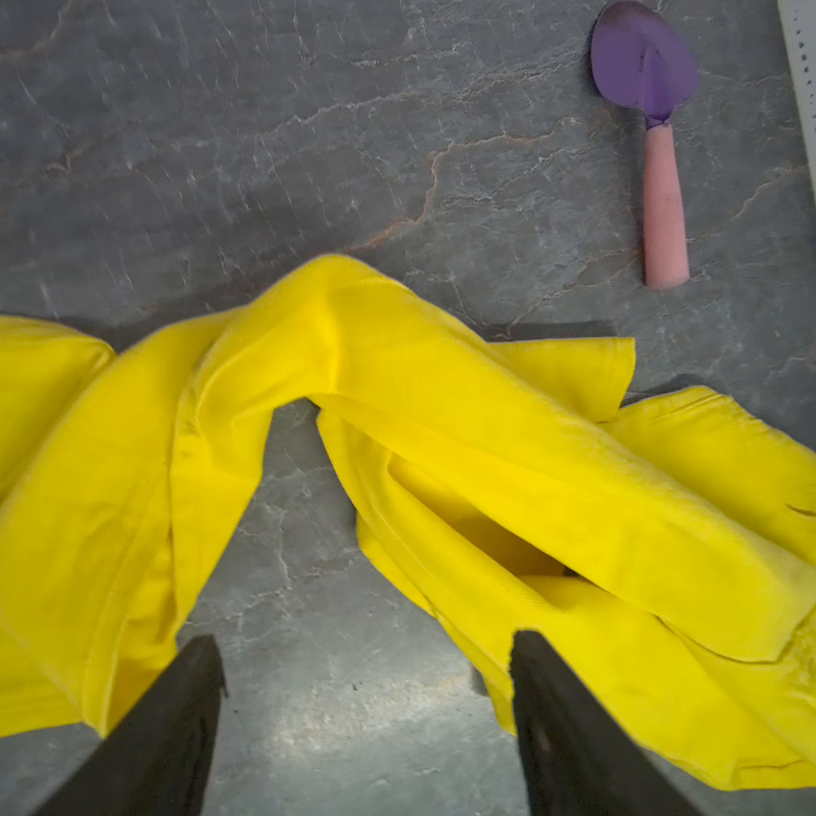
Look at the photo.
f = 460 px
Input: If you faced the camera, which of your ears, left or right, would be farther from the yellow cloth at [73, 468]? Answer in JSON.
Output: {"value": "left"}
Input: Which half of the photo, left or right, would you crop off to keep the pink handle? Answer in JSON.
Output: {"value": "left"}
Input: To make the centring error on the pink handle worse, should the camera be rotated right or left? Answer in JSON.
Output: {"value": "left"}
Input: If the camera swivels sideways, in which direction, left or right, is the yellow cloth at [73, 468] lost before it is ever centred? Answer in JSON.
Output: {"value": "right"}
